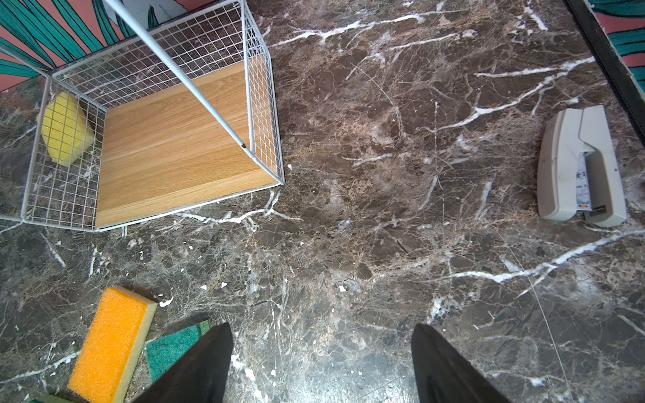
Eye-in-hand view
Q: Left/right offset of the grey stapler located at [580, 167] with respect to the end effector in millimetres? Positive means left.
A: -241
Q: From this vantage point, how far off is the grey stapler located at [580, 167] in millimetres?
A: 209
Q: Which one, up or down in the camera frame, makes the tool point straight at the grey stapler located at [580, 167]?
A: up
